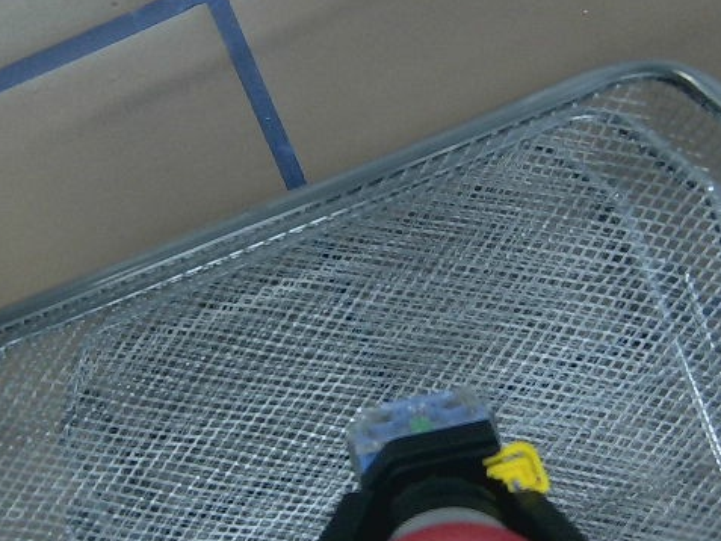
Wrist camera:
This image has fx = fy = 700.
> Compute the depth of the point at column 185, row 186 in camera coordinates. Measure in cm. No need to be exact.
35 cm.
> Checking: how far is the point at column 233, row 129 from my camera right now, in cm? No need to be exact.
34 cm.
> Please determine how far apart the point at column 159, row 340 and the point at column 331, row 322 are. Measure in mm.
86 mm.
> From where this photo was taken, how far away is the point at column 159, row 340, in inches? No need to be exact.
14 in.
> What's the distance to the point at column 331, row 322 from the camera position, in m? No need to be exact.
0.34 m.
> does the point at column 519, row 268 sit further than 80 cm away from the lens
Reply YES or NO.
NO.
